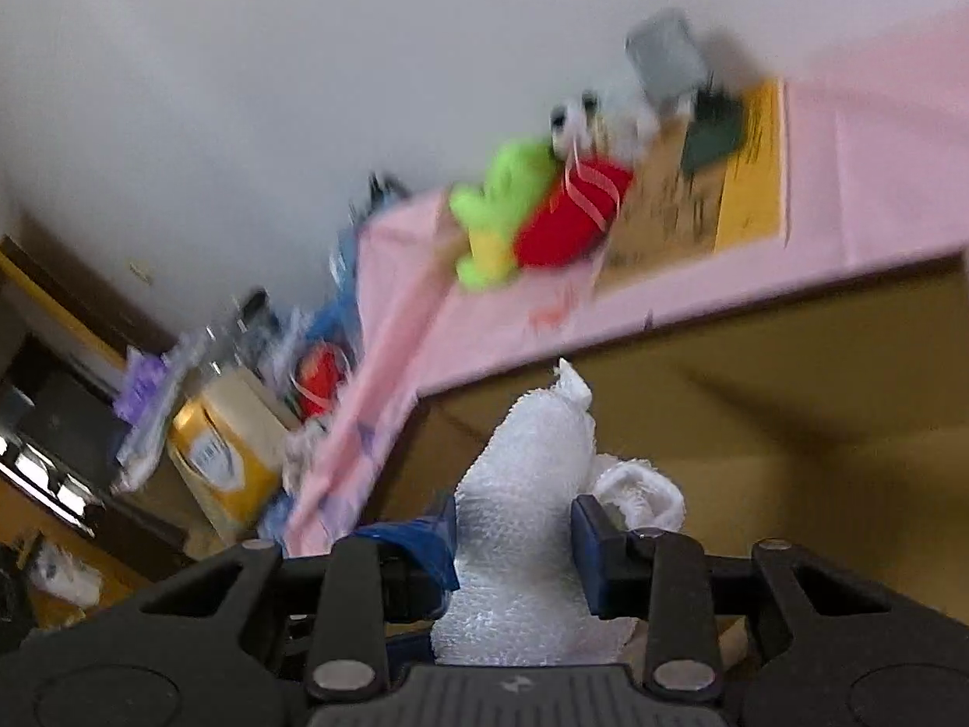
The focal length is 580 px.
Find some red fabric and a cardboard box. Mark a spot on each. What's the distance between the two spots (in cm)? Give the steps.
Red fabric: pixel (563, 228), depth ≈ 56.8 cm
Cardboard box: pixel (827, 418), depth ≈ 24.1 cm
Gap across the image ≈ 19.0 cm
Depth gap = 56.8 - 24.1 = 32.7 cm
Total distance = √(gap across the image² + depth gap²) = √(19.0² + 32.7²) = 37.8 cm
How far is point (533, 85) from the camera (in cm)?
60.9
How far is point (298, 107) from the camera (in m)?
0.739
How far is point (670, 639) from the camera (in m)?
0.067
